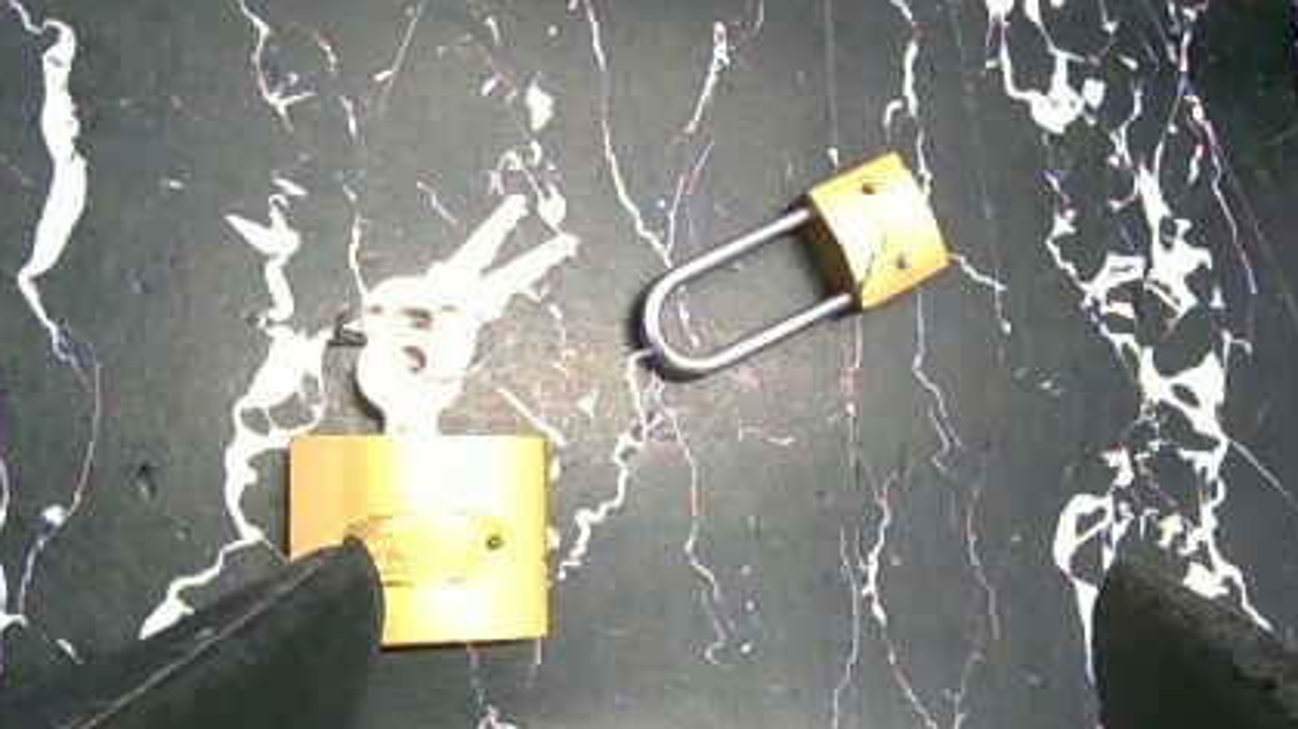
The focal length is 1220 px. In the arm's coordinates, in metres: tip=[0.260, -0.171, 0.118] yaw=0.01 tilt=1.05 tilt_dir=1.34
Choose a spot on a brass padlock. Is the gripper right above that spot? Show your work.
Brass padlock: pixel (449, 523)
Spot straight below the gripper: (551, 579)
Gap right in the image ~ -0.020 m
Gap up in the image ~ 0.010 m
Image right, in the arm's axes = (cos(yaw), sin(yaw)) = (cos(0.01), sin(0.01)) = (1.000, 0.010)
Image up, in the arm's axes = (-sin(yaw), cos(yaw)) = (-0.010, 1.000)
Move = gap right * image right + gap up * image up = -0.020 * (1.000, 0.010) + 0.010 * (-0.010, 1.000) = (-0.020, 0.010) m
New position = tip + move = (0.260, -0.171) + (-0.020, 0.010) = (0.240, -0.161) m
Length of the move = sqrt((-0.020)**2 + 0.010**2) = 0.022 m
Lined up (within 0.02 m)? 0.022 >= 0.02, so no
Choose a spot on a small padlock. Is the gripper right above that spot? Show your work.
Small padlock: pixel (869, 230)
Spot straight below the gripper: (551, 579)
Gap right in the image ~ 0.070 m
Gap up in the image ~ 0.077 m
Image right, in the arm's axes = (cos(yaw), sin(yaw)) = (cos(0.01), sin(0.01)) = (1.000, 0.010)
Image up, in the arm's axes = (-sin(yaw), cos(yaw)) = (-0.010, 1.000)
Move = gap right * image right + gap up * image up = 0.070 * (1.000, 0.010) + 0.077 * (-0.010, 1.000) = (0.069, 0.078) m
New position = tip + move = (0.260, -0.171) + (0.069, 0.078) = (0.329, -0.093) m
Length of the move = sqrt(0.069**2 + 0.078**2) = 0.104 m
Lined up (within 0.02 m)? 0.104 >= 0.02, so no
